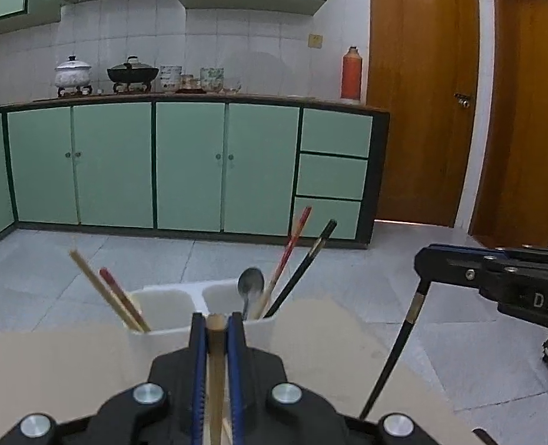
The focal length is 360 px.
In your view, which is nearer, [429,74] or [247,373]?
[247,373]

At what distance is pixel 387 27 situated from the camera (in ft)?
6.822

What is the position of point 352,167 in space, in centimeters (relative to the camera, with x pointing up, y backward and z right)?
(28.3, -184.7, 41.4)

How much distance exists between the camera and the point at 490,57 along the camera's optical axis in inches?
82.14

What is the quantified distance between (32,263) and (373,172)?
5.953 ft

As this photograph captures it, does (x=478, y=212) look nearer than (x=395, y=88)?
No

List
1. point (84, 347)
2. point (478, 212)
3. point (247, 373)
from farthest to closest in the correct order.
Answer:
point (478, 212), point (84, 347), point (247, 373)

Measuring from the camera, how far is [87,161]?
1752 mm

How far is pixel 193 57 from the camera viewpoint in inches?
82.23

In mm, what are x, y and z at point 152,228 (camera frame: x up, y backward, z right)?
(-33, -1919, -668)

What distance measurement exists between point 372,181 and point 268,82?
0.910 metres

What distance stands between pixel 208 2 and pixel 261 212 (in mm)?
1274

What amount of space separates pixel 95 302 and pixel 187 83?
121.8 cm

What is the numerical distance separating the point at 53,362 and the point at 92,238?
1665mm

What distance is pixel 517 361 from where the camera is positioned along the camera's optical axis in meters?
1.182

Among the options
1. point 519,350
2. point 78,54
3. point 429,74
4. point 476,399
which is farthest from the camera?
point 429,74

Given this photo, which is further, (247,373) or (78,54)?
(78,54)

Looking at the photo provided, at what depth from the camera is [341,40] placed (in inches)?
82.82

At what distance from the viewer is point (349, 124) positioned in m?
1.761

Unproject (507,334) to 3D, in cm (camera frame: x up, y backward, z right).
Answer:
(-48.4, -135.1, 108.9)

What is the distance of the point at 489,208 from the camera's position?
242.3 centimetres

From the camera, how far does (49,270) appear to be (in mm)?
1469

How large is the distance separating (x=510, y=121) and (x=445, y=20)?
0.853 m
